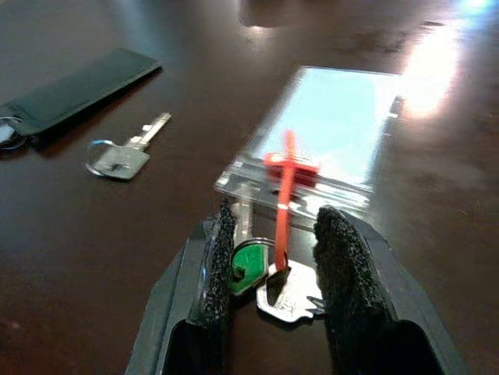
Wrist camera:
Pick the nearer of pixel [389, 251] and the red strap at [286, 187].
Answer: pixel [389, 251]
What's the length of the vector from the red strap at [286, 187] to pixel [389, 251]? Give it in cm.
Answer: 5.4 cm
Pixel [253, 124] to pixel [97, 83], how far? Give it in cm.
Answer: 12.9 cm
In terms of depth, which comes first from the camera: pixel [212, 156] or pixel [97, 83]?
Answer: pixel [212, 156]
What's the z-distance of pixel [345, 266] from the camera? Give it in cm.
Answer: 8.6 cm
pixel [253, 124] further than 8 cm from cam
Write 1 for yes and 0 for no.
Answer: 1
How far back from the lens is pixel [417, 229]? Give it in cm.
Answer: 12.5 cm
